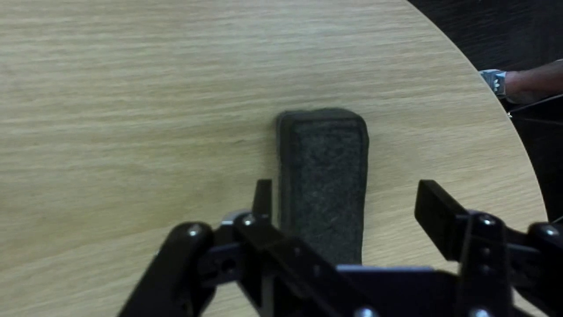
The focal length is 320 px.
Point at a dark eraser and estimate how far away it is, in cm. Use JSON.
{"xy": [323, 139], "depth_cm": 18.0}
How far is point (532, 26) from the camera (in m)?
1.08
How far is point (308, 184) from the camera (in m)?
0.18
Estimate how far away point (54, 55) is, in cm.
16.2
